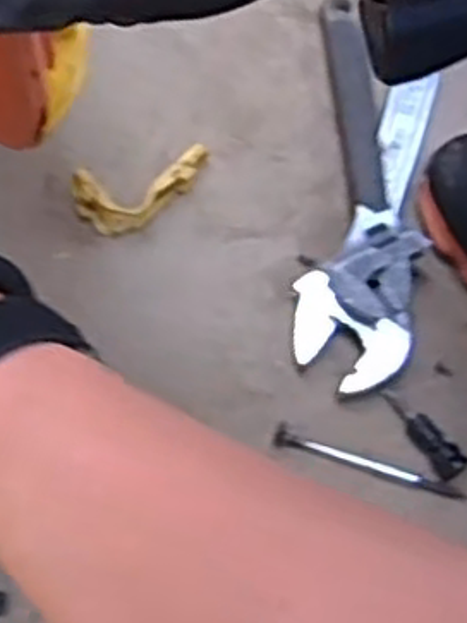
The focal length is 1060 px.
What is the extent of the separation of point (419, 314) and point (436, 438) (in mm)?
103

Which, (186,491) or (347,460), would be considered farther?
(347,460)

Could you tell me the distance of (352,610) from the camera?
19.8 centimetres

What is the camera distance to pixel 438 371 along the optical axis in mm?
783

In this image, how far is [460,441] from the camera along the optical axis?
75.8cm

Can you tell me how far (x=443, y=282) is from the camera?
31.77 inches

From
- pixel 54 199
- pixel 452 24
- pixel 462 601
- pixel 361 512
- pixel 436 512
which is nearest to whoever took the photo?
pixel 462 601

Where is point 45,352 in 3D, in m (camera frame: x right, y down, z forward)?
(-0.049, 0.011, 0.275)

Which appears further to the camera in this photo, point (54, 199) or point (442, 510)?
point (54, 199)

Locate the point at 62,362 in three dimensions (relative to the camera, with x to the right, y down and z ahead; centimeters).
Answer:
(-4.4, 1.3, 27.2)

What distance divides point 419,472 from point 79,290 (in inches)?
11.25

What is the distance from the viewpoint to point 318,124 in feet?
2.780

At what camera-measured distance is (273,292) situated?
2.596ft

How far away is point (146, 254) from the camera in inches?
31.71

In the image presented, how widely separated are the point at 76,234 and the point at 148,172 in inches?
3.06

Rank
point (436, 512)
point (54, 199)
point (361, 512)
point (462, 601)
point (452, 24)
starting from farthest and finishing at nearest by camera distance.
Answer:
point (54, 199) → point (436, 512) → point (452, 24) → point (361, 512) → point (462, 601)

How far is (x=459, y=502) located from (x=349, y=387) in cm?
11.2

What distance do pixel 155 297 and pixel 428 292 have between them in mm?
207

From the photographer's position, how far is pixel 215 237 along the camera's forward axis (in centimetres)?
80.7

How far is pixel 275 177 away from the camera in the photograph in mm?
840

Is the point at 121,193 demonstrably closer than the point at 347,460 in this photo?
No

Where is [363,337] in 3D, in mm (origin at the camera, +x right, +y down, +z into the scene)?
(94, 19, 769)

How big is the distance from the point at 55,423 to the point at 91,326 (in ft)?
1.789
